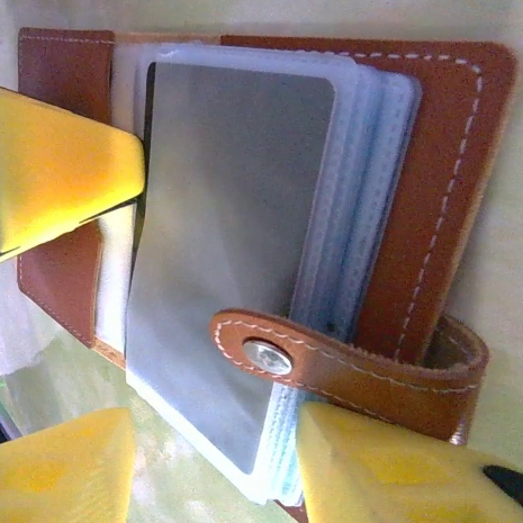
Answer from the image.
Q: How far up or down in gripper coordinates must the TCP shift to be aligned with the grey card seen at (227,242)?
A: It's 1.4 in up in the gripper's frame.
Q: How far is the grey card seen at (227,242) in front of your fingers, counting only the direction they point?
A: 0.6 in from the fingertips.
